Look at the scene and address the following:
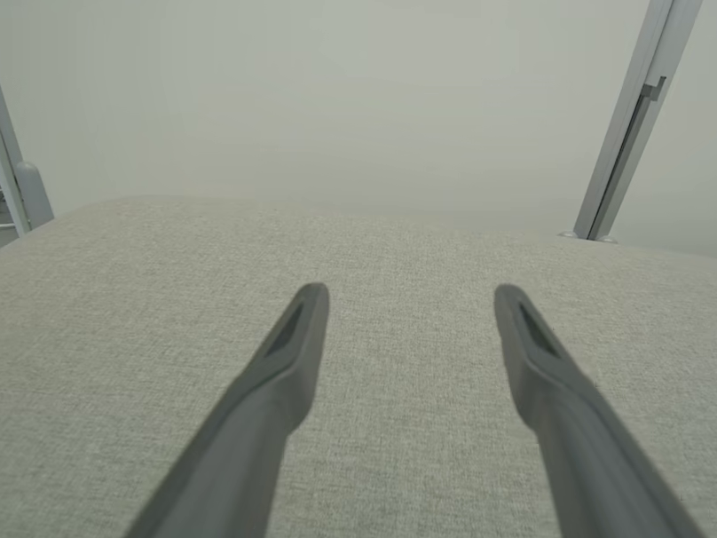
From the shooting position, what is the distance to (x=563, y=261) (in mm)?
370

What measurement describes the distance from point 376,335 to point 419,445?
0.269 ft

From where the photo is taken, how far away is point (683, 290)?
12.99 inches

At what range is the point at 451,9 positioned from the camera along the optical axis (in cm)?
58.3

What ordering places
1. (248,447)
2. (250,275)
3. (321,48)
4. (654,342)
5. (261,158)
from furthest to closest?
(261,158) → (321,48) → (250,275) → (654,342) → (248,447)

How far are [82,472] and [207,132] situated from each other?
63.9 centimetres

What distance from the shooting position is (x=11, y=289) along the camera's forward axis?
33.0 centimetres

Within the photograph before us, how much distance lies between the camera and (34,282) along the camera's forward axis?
0.336m

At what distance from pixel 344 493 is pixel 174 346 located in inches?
5.45

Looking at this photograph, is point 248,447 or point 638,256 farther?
point 638,256

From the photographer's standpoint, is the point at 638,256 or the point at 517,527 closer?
the point at 517,527

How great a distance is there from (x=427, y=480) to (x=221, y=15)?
2.251ft

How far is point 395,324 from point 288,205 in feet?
0.779

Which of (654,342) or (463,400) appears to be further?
(654,342)

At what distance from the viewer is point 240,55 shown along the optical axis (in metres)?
0.674

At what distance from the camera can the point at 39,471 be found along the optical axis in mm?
206

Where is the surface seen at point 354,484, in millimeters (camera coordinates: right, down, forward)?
(-1, 95, 195)

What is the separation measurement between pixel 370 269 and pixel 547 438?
0.919ft

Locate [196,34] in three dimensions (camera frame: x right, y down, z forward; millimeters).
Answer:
(-236, -346, 670)

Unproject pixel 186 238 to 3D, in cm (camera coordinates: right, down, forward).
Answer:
(-14.4, -2.6, 39.3)

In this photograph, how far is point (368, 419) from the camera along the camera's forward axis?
224 millimetres

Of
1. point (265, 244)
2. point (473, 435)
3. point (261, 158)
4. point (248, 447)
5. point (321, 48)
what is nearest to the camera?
point (248, 447)

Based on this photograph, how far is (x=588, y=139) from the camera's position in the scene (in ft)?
2.066
